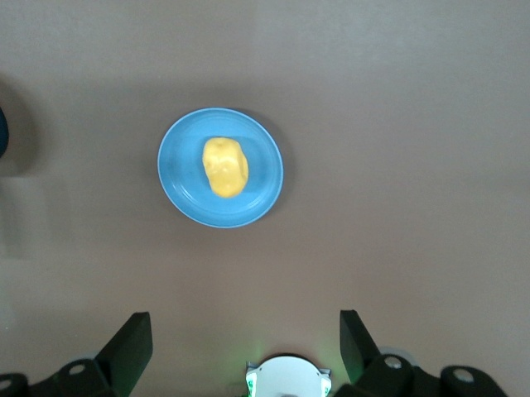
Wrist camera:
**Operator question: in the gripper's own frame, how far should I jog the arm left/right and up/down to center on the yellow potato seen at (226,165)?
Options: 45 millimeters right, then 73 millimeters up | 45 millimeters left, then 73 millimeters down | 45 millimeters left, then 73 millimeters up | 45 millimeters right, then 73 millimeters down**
45 millimeters left, then 73 millimeters up

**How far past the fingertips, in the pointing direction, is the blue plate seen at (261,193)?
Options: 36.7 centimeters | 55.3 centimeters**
36.7 centimeters

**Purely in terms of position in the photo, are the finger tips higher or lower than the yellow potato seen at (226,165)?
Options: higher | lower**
lower

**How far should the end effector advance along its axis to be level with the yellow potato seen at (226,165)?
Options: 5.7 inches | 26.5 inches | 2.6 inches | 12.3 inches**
12.3 inches

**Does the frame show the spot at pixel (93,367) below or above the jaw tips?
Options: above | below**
below

